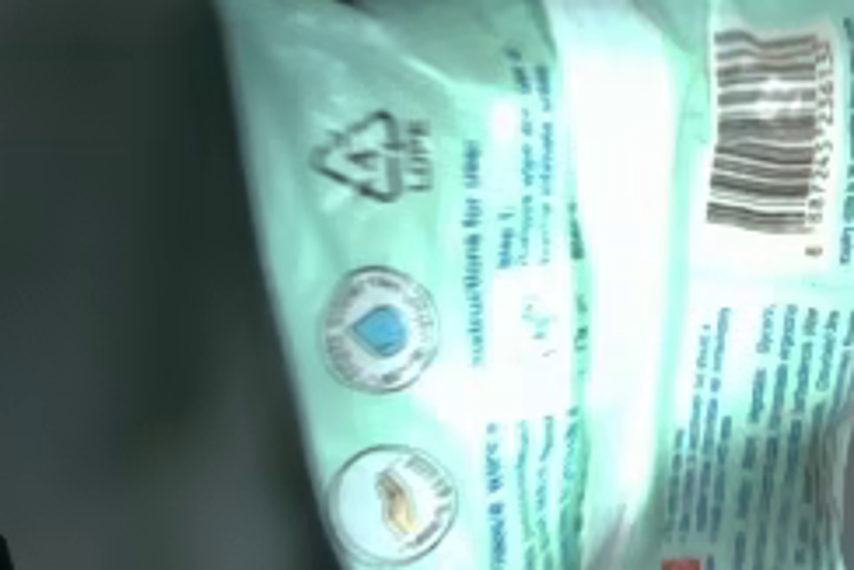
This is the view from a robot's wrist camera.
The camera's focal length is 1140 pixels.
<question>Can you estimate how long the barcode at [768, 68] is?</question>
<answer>22mm.</answer>
